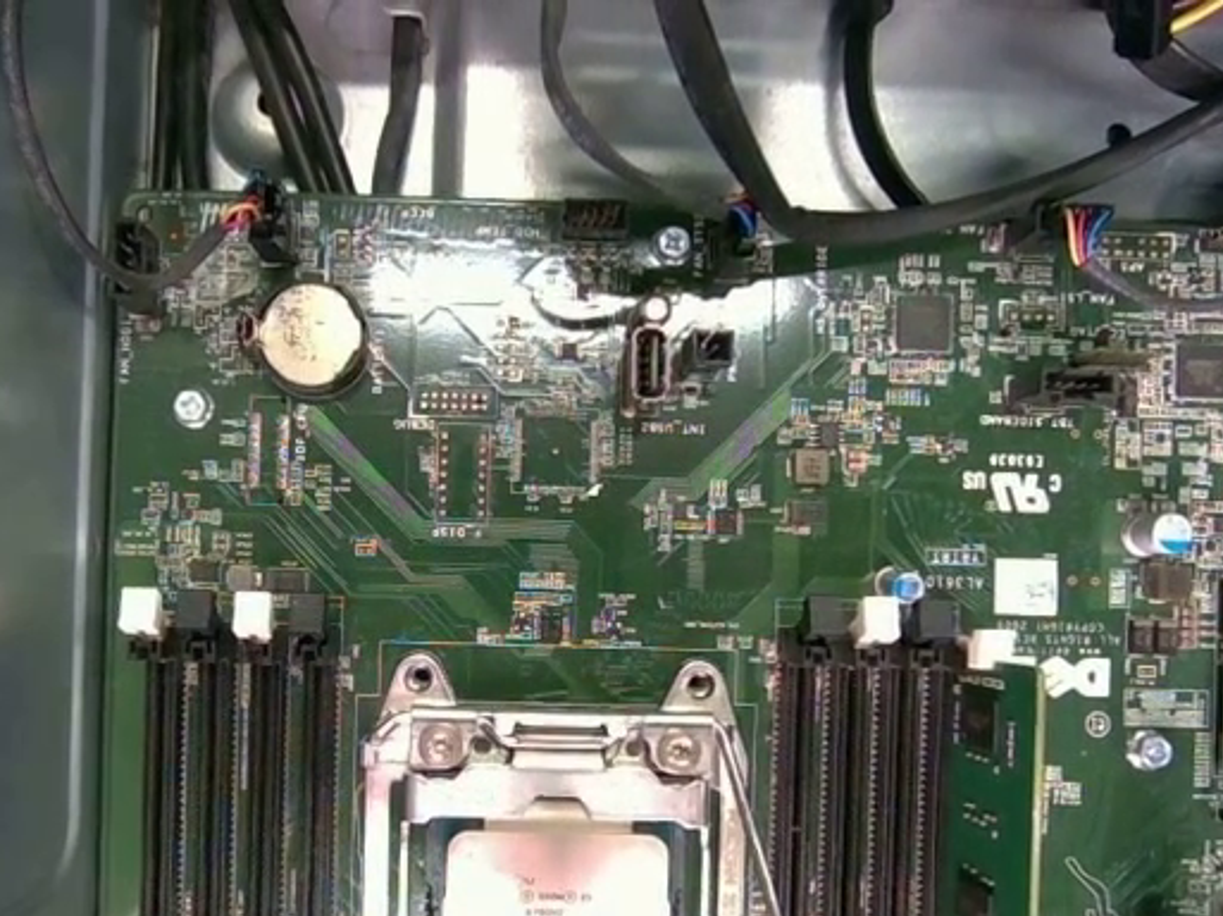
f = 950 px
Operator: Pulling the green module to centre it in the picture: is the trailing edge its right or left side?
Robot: Right
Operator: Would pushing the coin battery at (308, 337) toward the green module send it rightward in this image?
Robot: Yes
